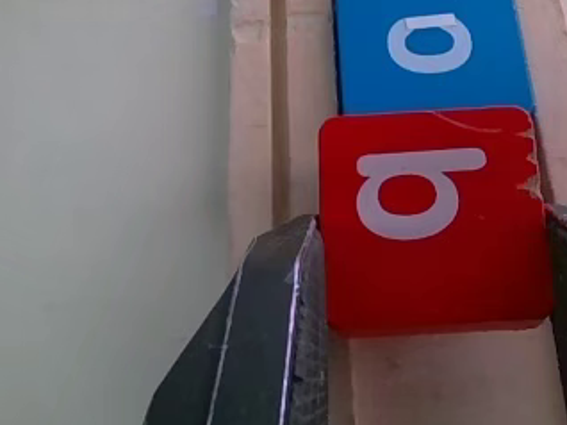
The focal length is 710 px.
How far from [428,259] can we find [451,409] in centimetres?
2.4

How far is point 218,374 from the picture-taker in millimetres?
67

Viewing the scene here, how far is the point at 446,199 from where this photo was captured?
0.094 metres

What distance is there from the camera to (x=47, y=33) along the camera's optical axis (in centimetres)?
14.2

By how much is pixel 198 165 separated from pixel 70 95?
30 mm

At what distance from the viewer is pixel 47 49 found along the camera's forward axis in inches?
5.54

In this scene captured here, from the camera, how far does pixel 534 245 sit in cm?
8.9

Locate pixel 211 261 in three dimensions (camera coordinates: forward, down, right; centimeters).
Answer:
(11.8, 0.8, -1.1)

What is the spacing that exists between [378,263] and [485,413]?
0.092ft

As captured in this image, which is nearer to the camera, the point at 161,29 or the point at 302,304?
the point at 302,304

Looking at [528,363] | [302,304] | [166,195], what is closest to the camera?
[302,304]

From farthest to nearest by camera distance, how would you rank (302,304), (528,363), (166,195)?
(166,195), (528,363), (302,304)

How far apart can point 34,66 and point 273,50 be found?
0.155ft

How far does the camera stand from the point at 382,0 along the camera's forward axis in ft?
0.387

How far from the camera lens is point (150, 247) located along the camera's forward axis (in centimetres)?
12.1

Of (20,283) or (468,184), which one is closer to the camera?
(468,184)

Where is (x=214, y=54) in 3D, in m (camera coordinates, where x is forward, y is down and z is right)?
(0.134, -0.030, -0.013)

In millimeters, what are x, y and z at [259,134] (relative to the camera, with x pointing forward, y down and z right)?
(120, -13, -4)

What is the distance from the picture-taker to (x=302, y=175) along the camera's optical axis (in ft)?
0.379

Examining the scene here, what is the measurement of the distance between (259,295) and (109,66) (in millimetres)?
77

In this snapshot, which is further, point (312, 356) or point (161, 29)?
point (161, 29)

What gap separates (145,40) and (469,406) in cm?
8.9

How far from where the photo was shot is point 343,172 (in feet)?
0.320
